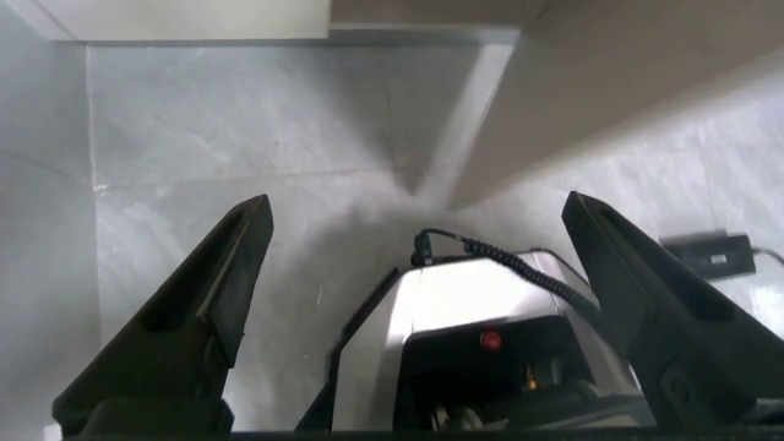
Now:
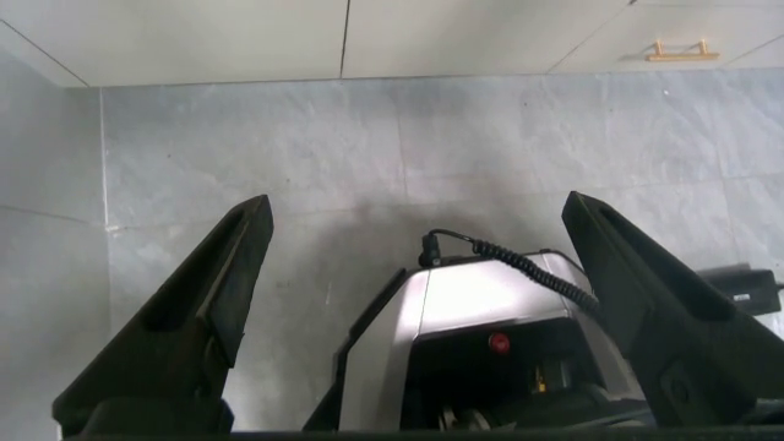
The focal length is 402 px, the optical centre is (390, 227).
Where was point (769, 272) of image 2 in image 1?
[745, 237]
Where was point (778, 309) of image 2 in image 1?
[753, 271]
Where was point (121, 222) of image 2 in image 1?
[109, 181]
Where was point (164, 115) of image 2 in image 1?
[152, 77]
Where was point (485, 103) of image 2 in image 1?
[471, 71]
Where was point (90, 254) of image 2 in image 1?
[77, 210]
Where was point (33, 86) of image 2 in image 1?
[18, 33]
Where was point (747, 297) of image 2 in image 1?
[724, 259]
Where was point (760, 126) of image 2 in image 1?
[735, 99]
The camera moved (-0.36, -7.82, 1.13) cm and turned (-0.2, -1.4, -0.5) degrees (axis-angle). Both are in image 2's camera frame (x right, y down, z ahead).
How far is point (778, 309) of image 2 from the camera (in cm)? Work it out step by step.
Same point in image 1: (753, 271)
Lens distortion: small
Corrected for the turn = (753, 271) rotated by (0.2, 1.4, 0.5) degrees = (771, 274)
Shift in y = 274 - 309 = -35 px
Pixels from centre = 274 - 227 = 47 px
Depth = (focal length × move down - pixels from centre × move ahead) / shift = (402 × (-7.82) - 47 × 1.13) / (-35) = (-3143.64 - 53.11) / (-35) = -3196.75 / (-35) = 91.3 cm
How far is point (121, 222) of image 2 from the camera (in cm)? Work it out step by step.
Same point in image 1: (109, 181)
Lens distortion: small
Corrected for the turn = (109, 181) rotated by (0.2, 1.4, 0.5) degrees = (124, 178)
Shift in y = 178 - 222 = -44 px
Pixels from centre = 178 - 227 = -49 px
Depth = (focal length × move down - pixels from centre × move ahead) / shift = (402 × (-7.82) - (-49) × 1.13) / (-44) = (-3143.64 - (-55.37)) / (-44) = -3088.27 / (-44) = 70.2 cm
